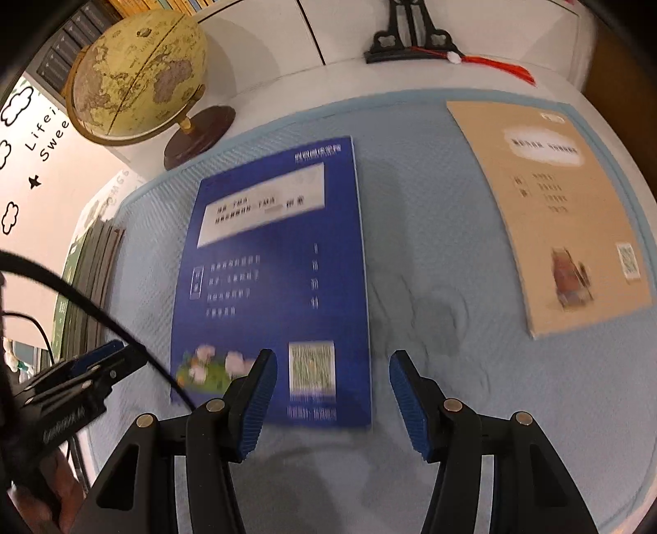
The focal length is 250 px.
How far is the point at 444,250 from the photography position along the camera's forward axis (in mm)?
149

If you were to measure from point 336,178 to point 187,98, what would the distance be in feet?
0.804

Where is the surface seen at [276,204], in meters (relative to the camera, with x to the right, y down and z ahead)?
(-0.044, -0.069, 0.192)

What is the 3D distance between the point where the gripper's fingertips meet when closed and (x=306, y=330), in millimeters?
34

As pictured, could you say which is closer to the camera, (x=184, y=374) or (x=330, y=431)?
(x=330, y=431)

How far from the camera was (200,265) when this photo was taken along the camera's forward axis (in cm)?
19.8

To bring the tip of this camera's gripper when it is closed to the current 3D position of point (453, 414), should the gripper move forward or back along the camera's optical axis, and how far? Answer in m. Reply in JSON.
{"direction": "back", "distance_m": 0.061}

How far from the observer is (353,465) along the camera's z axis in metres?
0.128

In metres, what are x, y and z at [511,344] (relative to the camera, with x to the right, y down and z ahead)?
(0.109, 0.032, 0.122)

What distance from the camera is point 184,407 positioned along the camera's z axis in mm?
168

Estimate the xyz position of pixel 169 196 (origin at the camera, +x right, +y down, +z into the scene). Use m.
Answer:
(-0.203, -0.118, 0.254)

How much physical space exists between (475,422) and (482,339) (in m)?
0.080

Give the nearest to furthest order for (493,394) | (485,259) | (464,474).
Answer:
(464,474)
(493,394)
(485,259)

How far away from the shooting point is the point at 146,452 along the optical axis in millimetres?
47

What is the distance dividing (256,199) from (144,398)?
0.223 meters

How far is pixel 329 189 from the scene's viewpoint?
18.3 centimetres

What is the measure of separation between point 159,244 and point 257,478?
0.818 feet

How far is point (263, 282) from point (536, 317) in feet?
0.614

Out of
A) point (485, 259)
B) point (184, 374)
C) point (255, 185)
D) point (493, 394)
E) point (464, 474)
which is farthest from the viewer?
point (255, 185)

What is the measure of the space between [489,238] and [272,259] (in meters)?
0.153

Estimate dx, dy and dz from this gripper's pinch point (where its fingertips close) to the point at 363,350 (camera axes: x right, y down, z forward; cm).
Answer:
(1.8, -0.1, 1.7)

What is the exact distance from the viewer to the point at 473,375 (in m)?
0.125

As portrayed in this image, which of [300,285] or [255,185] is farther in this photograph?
[255,185]

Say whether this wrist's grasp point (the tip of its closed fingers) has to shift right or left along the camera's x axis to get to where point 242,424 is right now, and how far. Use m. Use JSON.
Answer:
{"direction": "left", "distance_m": 0.029}

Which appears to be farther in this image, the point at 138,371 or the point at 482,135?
the point at 138,371

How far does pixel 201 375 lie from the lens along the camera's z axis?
0.169 m

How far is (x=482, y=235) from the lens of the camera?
0.472ft
